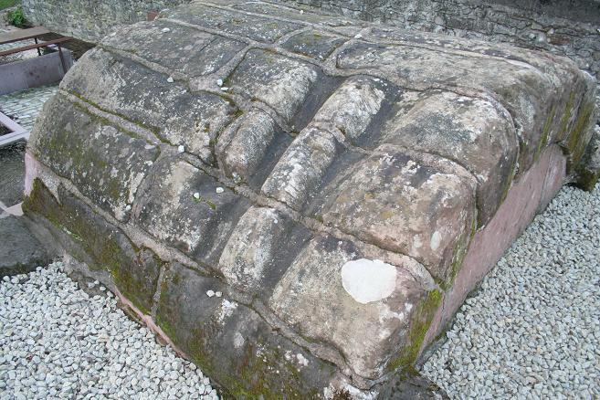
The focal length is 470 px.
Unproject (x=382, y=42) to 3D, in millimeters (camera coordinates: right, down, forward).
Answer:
(496, -951, 2848)

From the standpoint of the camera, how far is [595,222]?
3.73 metres

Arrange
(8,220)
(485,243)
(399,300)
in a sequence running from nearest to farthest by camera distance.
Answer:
(399,300), (485,243), (8,220)

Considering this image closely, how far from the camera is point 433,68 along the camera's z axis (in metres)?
2.47

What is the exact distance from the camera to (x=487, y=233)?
8.85ft

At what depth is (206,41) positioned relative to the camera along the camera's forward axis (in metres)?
3.02

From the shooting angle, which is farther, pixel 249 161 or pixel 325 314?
pixel 249 161

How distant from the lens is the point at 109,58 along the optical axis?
10.2 feet

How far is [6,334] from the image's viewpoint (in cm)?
260

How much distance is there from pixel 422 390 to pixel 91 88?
8.59 ft

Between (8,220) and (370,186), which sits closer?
(370,186)

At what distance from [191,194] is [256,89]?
0.70 m

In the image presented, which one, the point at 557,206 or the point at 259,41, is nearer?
the point at 259,41

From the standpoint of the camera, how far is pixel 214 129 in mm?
2529

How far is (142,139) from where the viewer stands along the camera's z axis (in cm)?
267

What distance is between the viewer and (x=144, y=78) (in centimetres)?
290

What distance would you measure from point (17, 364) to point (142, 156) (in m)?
1.26

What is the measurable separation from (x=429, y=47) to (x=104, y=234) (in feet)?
7.04

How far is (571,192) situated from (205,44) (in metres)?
3.28

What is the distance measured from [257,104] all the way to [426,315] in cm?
138

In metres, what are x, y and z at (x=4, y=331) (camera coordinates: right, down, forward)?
(-1.65, 0.73, 2.63)

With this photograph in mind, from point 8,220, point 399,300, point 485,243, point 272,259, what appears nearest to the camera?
point 399,300

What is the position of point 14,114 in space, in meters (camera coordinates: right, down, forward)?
(-3.92, -1.17, 6.47)
